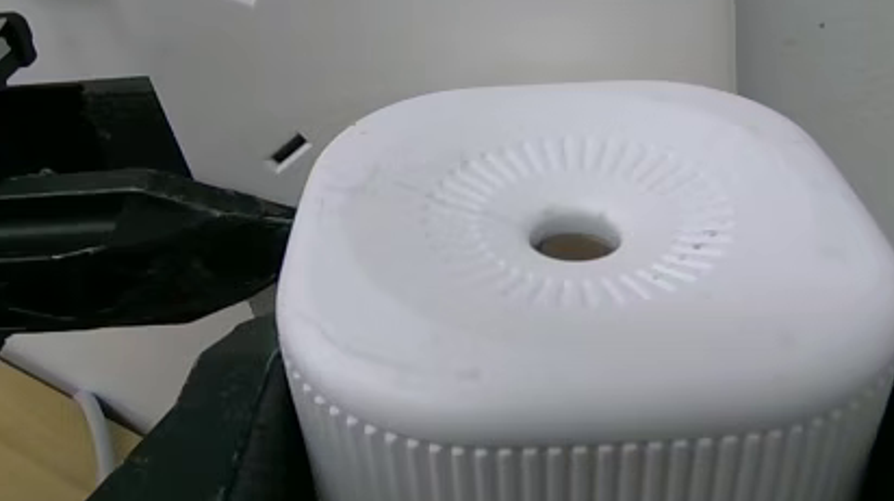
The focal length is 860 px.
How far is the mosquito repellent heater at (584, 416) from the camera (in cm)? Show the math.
Actual span ~ 5.0 cm
Opposite edges: (298, 416), (884, 416)
Apparent span = 884 - 298 = 586 px
Depth = focal length * actual span / apparent span = 860 * 5.0 / 586 = 7.3 cm
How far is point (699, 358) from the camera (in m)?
0.065
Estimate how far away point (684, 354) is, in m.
0.066
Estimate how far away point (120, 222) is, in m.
0.125
